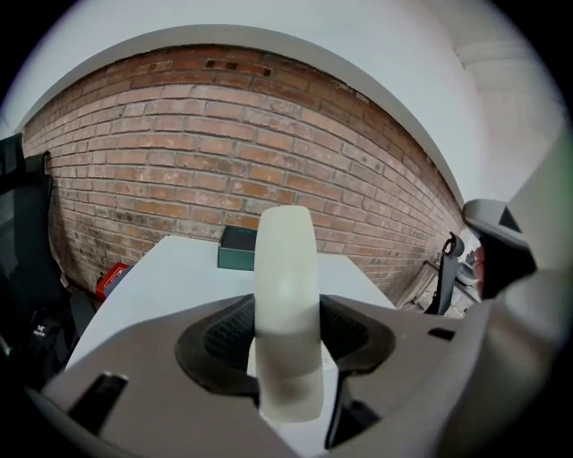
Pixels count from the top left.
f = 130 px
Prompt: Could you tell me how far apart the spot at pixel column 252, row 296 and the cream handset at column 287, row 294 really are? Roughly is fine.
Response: 27 millimeters

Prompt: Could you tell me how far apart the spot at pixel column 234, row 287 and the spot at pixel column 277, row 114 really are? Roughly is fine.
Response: 539 millimeters

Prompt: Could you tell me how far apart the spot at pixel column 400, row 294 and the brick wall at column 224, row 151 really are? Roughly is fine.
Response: 1911 millimeters

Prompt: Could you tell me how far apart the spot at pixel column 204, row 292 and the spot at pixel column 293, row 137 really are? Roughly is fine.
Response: 527 millimeters

